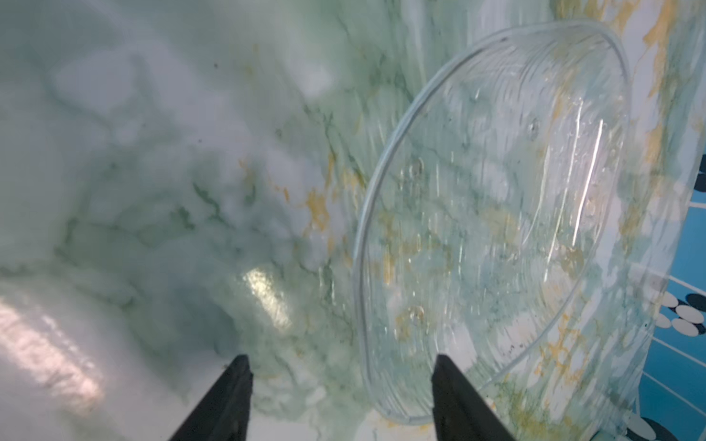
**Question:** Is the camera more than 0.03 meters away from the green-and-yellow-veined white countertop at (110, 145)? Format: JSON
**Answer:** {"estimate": true}

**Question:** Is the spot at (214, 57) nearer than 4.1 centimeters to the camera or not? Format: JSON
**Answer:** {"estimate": false}

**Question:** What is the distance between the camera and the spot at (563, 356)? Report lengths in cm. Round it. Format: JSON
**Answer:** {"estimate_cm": 28}

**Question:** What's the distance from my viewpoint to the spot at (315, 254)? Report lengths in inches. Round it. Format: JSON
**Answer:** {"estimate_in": 4}

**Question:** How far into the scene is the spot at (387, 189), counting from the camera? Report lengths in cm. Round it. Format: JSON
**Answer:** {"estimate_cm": 11}

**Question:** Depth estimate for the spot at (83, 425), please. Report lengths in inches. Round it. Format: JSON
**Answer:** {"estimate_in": 3}

